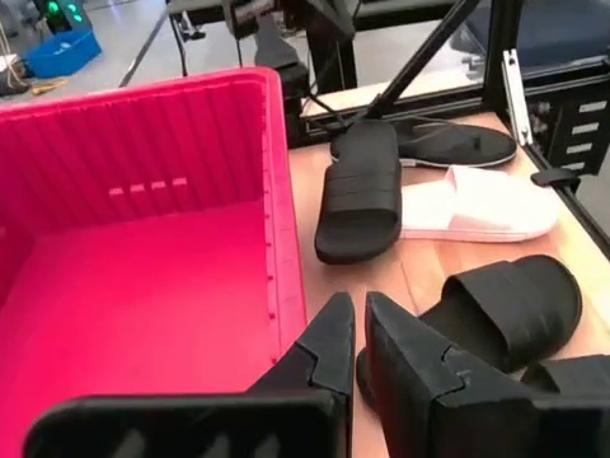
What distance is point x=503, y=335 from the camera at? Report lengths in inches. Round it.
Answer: 14 inches
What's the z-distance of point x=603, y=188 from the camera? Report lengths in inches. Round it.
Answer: 68 inches
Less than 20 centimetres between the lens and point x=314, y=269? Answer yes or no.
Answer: no
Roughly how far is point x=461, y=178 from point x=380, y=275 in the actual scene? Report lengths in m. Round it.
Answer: 0.16 metres
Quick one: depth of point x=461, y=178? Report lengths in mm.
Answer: 523 millimetres
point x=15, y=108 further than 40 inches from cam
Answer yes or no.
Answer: no
